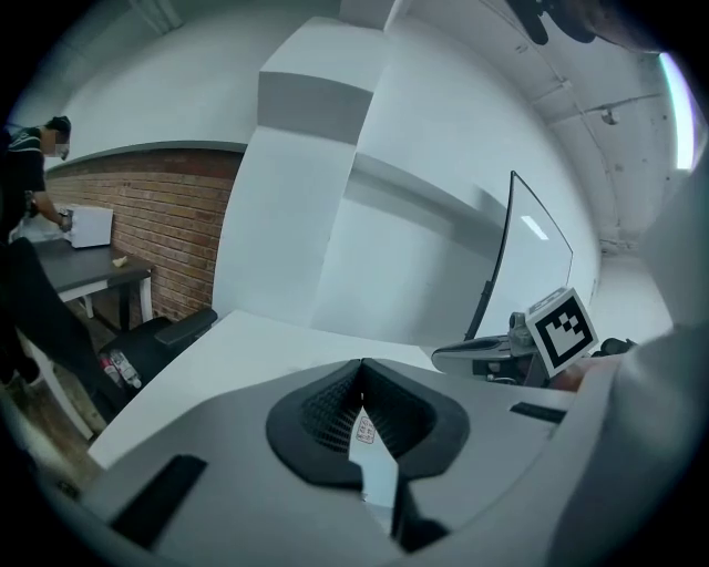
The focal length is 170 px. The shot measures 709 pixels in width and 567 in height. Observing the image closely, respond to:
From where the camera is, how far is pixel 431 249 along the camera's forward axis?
85.4 cm

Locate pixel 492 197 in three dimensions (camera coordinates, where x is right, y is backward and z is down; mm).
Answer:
(731, -698, -441)

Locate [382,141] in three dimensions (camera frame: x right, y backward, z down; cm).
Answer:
(10.9, -57.0, -57.3)

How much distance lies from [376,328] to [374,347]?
0.25 m

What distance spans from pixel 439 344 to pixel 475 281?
0.47m

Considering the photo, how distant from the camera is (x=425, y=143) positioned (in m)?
0.60

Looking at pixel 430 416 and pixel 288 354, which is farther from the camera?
pixel 288 354

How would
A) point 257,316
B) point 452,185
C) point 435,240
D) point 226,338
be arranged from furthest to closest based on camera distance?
point 435,240 > point 452,185 > point 257,316 > point 226,338

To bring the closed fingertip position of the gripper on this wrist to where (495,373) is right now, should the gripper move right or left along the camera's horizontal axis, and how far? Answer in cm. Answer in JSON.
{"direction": "right", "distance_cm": 14.0}

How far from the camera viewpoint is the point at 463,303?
3.155 feet

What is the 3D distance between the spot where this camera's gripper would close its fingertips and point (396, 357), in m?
0.57

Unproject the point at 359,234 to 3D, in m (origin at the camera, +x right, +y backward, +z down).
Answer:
(0.015, -0.779, -0.217)

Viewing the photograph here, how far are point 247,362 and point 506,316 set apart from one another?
1.09m

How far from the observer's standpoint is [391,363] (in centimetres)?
9.6

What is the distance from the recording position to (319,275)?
1.972 feet

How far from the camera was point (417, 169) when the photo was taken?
61.4 cm

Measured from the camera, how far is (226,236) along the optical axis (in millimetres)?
524

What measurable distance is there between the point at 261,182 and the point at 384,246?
1.970 ft

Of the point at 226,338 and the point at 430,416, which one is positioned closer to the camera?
the point at 430,416

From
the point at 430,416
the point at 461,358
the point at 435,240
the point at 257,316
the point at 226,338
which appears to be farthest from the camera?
the point at 435,240

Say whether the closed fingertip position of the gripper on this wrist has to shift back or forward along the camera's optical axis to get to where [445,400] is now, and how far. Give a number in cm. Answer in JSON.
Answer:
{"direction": "back", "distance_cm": 5.3}

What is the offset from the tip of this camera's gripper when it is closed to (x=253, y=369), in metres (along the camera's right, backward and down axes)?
(-0.253, -0.223, 0.161)

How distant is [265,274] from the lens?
570 mm

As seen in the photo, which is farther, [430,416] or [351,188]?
[351,188]

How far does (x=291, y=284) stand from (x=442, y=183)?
770 mm

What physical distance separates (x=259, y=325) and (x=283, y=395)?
0.57m

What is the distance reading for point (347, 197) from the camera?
738 millimetres
